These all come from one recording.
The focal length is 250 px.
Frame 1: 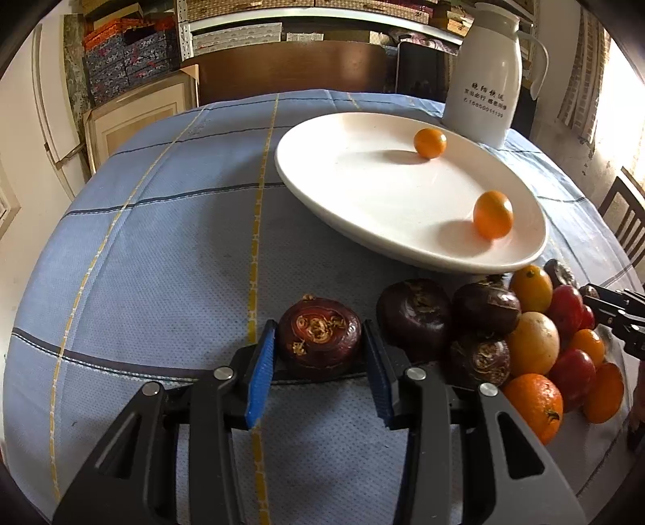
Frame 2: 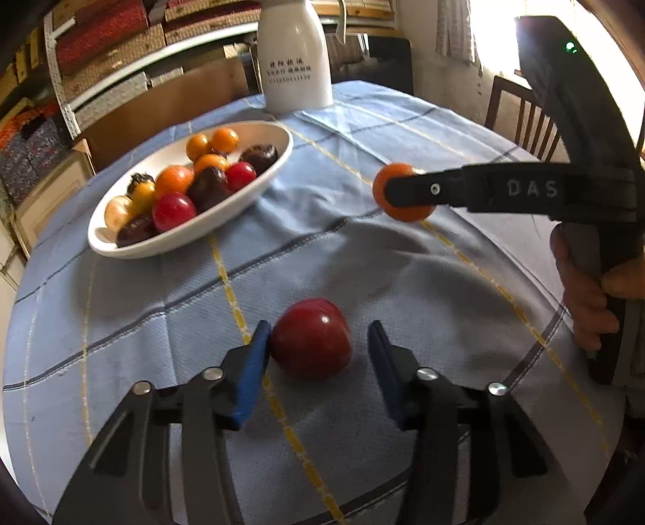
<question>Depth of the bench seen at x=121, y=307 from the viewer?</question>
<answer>15.9 cm</answer>
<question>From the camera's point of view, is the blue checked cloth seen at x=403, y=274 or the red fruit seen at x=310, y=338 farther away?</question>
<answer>the blue checked cloth</answer>
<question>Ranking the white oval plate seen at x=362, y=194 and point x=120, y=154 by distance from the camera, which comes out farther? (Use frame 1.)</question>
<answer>point x=120, y=154</answer>
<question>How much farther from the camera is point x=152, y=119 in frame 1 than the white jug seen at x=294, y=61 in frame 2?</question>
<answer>43.0 cm</answer>
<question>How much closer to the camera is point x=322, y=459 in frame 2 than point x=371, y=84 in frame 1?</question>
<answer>78.9 cm</answer>
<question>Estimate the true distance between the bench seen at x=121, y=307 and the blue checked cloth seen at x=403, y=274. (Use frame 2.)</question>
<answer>22.4 cm</answer>
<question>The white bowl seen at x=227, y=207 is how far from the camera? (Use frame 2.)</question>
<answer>16.7 cm</answer>
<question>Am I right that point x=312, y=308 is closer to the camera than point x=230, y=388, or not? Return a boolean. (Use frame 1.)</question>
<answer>false</answer>
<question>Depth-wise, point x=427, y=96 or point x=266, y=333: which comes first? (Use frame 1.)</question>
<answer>point x=266, y=333</answer>
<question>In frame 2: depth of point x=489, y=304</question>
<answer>13.2 cm</answer>
